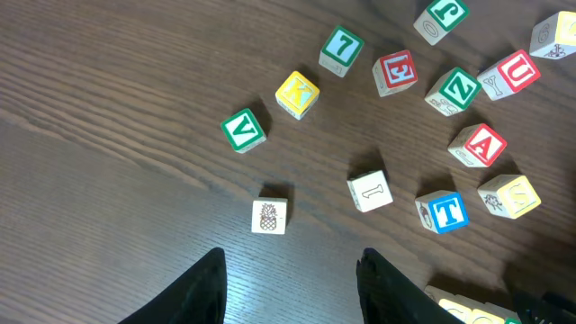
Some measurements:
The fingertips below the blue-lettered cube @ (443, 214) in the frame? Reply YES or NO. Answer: YES.
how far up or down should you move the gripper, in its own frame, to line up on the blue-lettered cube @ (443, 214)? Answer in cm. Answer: Go 8 cm down.
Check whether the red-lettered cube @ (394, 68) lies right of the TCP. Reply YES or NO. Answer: YES
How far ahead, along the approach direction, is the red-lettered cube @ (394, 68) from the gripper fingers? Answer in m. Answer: 0.20 m in the pointing direction.
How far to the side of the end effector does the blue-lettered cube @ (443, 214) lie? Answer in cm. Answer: From here, 14 cm to the right.
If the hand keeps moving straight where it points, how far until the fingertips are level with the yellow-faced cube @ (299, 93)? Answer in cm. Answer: Close to 20 cm.
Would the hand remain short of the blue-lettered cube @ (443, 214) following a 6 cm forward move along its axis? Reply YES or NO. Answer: YES
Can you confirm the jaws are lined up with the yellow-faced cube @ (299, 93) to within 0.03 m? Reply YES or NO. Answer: YES
